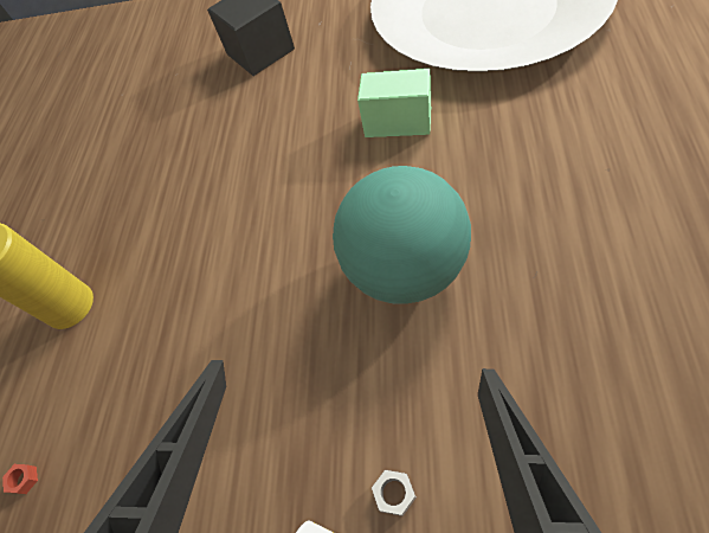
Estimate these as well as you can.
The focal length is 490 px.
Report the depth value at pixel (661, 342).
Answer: Approx. 22.9 cm.
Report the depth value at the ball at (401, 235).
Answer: Approx. 20.8 cm.
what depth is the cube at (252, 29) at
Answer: Approx. 34.9 cm.
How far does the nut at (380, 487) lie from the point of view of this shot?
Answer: Approx. 20.9 cm.
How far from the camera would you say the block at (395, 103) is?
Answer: Approx. 29.6 cm.
